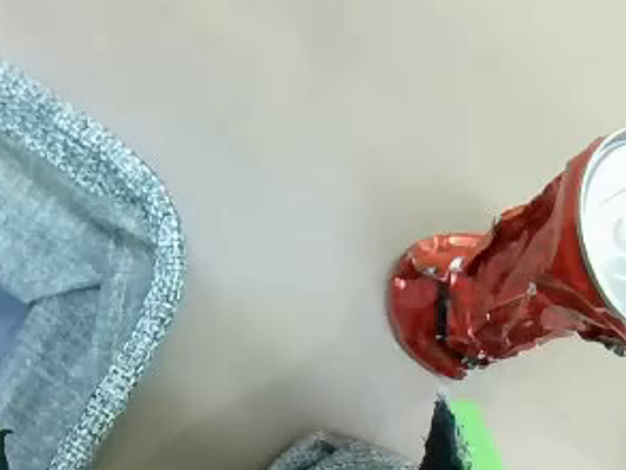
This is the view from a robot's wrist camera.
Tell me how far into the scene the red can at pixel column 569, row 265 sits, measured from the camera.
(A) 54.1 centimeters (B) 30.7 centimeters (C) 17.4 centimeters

C

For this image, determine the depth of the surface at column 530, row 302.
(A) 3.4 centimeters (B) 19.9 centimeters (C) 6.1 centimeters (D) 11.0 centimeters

B

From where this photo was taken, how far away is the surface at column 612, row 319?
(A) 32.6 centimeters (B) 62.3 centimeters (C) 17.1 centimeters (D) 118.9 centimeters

C

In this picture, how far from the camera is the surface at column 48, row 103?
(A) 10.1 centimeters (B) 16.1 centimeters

B

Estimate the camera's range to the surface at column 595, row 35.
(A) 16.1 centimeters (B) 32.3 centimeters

B

